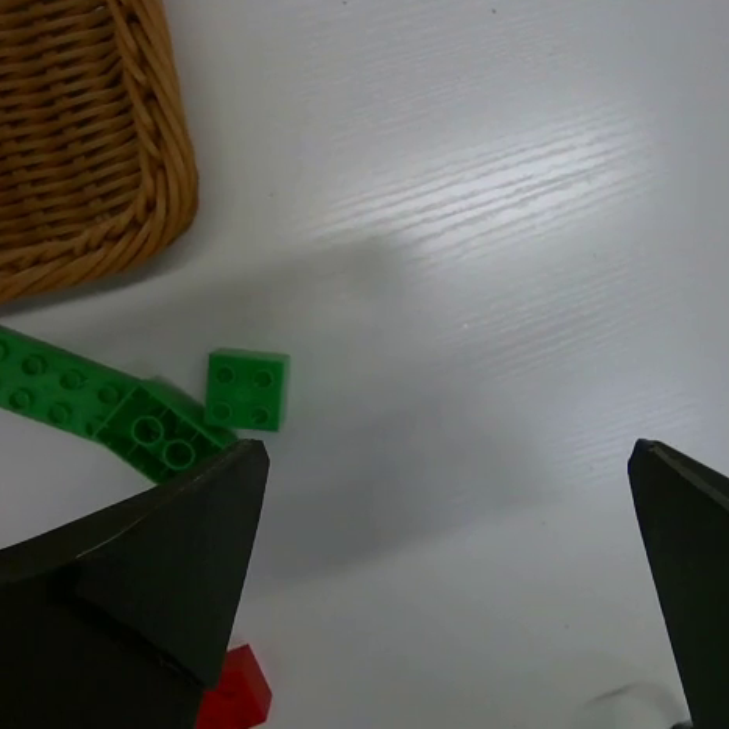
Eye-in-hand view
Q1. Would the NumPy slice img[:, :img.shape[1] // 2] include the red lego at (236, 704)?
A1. Yes

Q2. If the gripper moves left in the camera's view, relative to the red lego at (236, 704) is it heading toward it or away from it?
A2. Toward it

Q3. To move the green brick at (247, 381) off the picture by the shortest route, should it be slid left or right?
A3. Left

